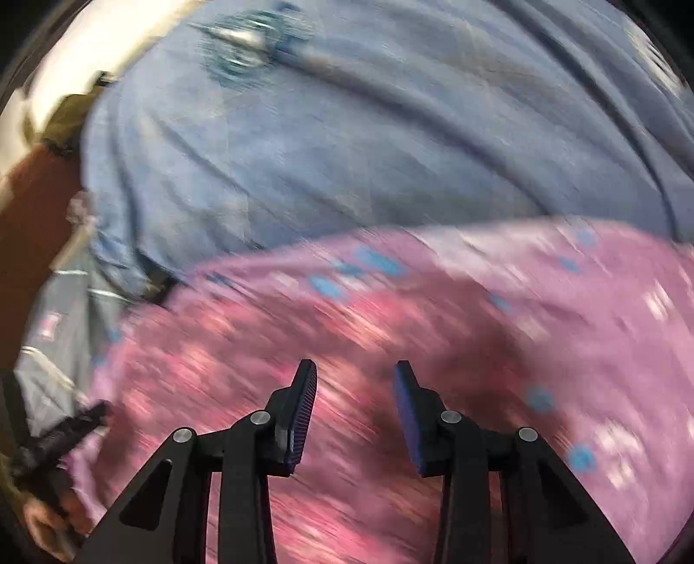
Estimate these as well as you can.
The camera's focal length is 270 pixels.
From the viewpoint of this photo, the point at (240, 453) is 5.9 cm away.
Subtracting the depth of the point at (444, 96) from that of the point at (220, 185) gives 9.9 cm.
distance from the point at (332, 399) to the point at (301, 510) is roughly 7.8 cm
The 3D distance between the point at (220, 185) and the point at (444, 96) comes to 27.0 cm.
